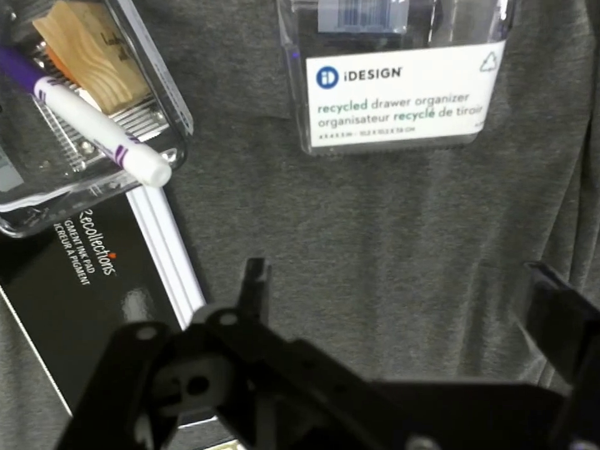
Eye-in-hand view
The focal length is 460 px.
Quick one: depth of the box at column 399, row 99?
20.0 cm.
Estimate how far from the lens pixel column 432, row 268 is.
32.3 cm.
Where along the depth axis is pixel column 160, row 252, counting from the camera?
31.2 cm.
Tell me the distance from the camera to pixel column 162, row 220.
30.5 cm.
How far would I have to move to get from the box at column 399, row 99 to pixel column 160, row 252 in a straight line?
19.2 cm.
distance from camera to pixel column 186, row 370?
11.0 cm.
Tell me the distance between pixel column 162, row 220 and pixel column 523, row 347.
27.0 cm.
Nearer to camera: pixel column 523, row 347, or pixel column 535, row 319?
Pixel column 535, row 319.
